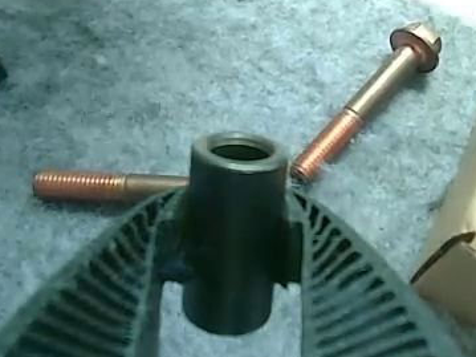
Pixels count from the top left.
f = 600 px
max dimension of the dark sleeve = 4 centimeters
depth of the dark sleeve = 11 centimeters
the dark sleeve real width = 2 centimeters
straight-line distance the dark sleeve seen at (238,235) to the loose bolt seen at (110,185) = 9 centimeters
